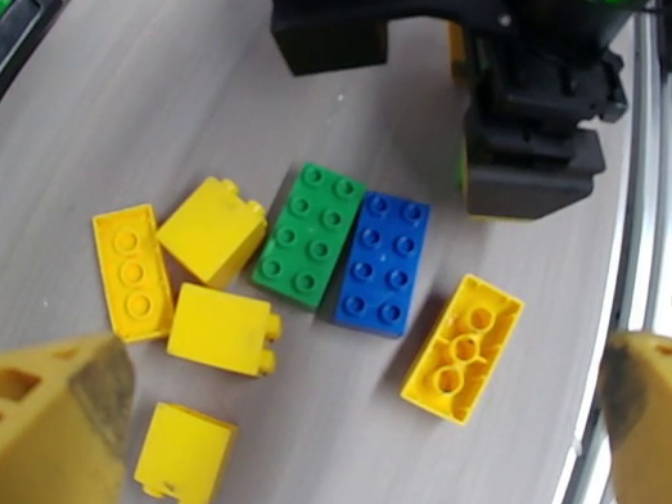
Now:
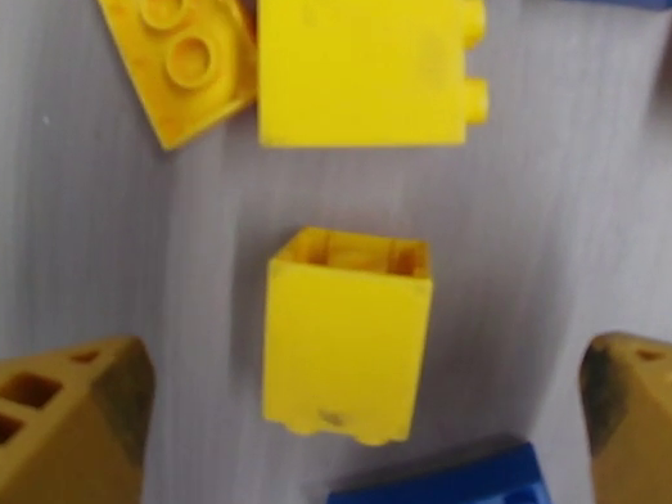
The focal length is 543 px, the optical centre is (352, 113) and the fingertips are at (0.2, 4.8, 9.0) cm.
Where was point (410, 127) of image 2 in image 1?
[233, 363]
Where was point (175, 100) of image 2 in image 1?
[127, 321]
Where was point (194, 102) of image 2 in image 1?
[137, 325]
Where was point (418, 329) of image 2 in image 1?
[222, 449]
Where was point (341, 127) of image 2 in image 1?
[203, 355]
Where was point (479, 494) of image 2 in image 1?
out of view
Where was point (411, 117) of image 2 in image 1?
[234, 359]
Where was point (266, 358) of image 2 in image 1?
[144, 446]
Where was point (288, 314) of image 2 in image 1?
[161, 427]
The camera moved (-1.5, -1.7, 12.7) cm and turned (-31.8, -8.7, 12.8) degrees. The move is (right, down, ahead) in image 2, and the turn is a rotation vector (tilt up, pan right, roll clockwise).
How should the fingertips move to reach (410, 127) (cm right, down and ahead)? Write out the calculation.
Match in image 1: (233, 363)
Lens distortion: too large to triangulate
Estimated depth ≈ 9.8 cm
Right of the camera = (x − centre x) × depth ÷ focal length = (410 − 352) × 9.8 ÷ 543 = 1.0 cm
Down from the camera = (y − centre y) × depth ÷ focal length = (127 − 113) × 9.8 ÷ 543 = 0.3 cm
Offset = (right, down, depth) − fingertips = (1.0, 0.3, 9.8) − (0.2, 4.8, 9.0) = (0.8, -4.5, 0.8) cm
Is that point where the fingertips would close? no
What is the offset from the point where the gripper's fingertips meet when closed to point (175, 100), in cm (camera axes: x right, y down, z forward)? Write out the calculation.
Match in image 1: (127, 321)
Lens distortion: too large to triangulate
Estimated depth ≈ 12.5 cm
Right of the camera ≈ -4.3 cm
Down from the camera ≈ -0.3 cm
Offset = (right, down, depth) − fingertips = (-4.3, -0.3, 12.5) − (0.2, 4.8, 9.0) = (-4.5, -5.1, 3.5) cm
Is that point where the fingertips would close? no
